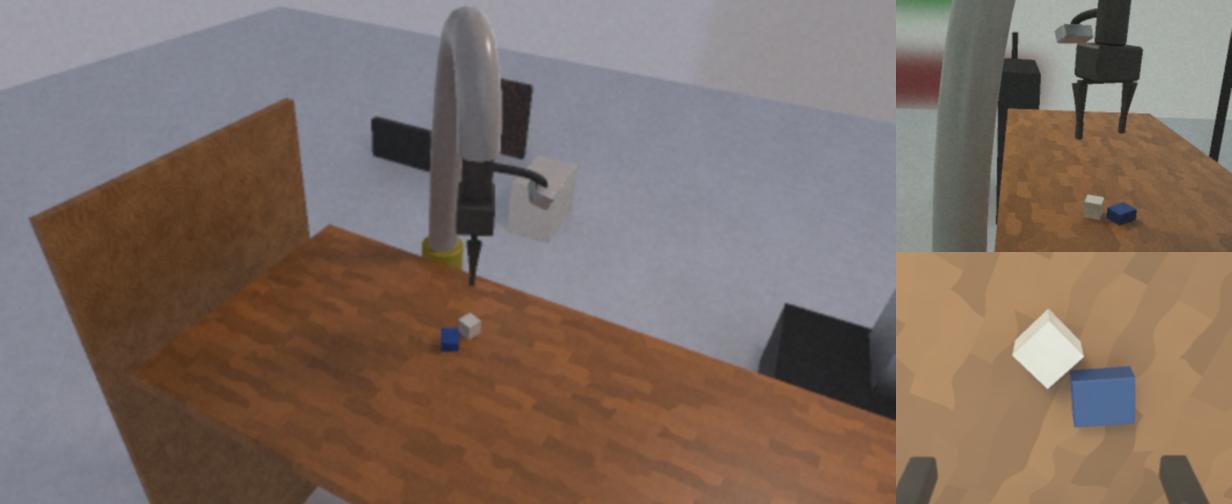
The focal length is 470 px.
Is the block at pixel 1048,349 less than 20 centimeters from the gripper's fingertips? yes
